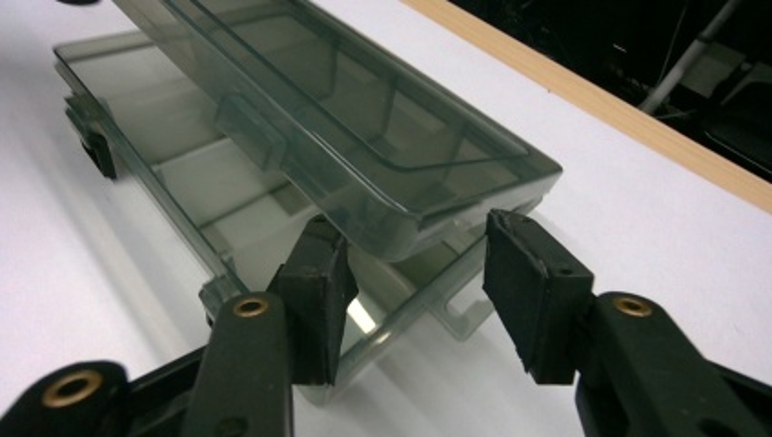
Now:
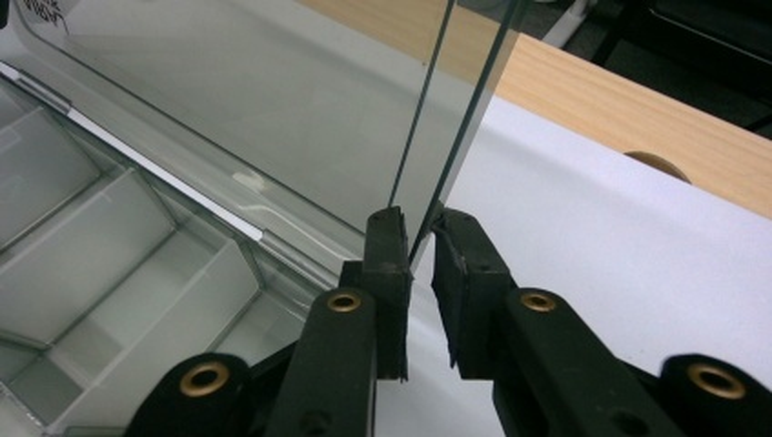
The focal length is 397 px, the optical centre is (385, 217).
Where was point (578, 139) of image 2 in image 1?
[664, 159]
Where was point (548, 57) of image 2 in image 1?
[636, 115]
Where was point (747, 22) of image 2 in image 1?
out of view
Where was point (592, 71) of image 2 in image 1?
[670, 132]
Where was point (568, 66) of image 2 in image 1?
[652, 124]
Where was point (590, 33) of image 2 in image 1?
hidden
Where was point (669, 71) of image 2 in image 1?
hidden
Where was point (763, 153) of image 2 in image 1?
out of view
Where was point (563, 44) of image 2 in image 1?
hidden
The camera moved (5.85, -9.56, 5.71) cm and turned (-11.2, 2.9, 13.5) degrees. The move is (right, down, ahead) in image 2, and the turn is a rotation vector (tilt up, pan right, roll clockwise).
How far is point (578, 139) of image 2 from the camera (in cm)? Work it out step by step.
In image 1: (664, 159)
Lens distortion: small
With the camera's turn undone = (664, 159) rotated by (11.2, -2.9, -13.5) degrees = (621, 16)
Parallax in y = 16 - 139 = -123 px
Pixels from centre = 16 - 217 = -201 px
Depth = (focal length * move down - pixels from centre * move ahead) / parallax = (397 * (-9.56) - (-201) * 5.71) / (-123) = (-3795.32 - (-1147.71)) / (-123) = -2647.61 / (-123) = 21.5 cm
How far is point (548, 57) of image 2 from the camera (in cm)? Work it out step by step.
In image 1: (636, 115)
Lens distortion: small
With the camera's turn undone = (636, 115) rotated by (11.2, -2.9, -13.5) degrees = (588, -27)
Parallax in y = -27 - 57 = -84 px
Pixels from centre = -27 - 217 = -244 px
Depth = (focal length * move down - pixels from centre * move ahead) / parallax = (397 * (-9.56) - (-244) * 5.71) / (-84) = (-3795.32 - (-1393.24)) / (-84) = -2402.08 / (-84) = 28.6 cm
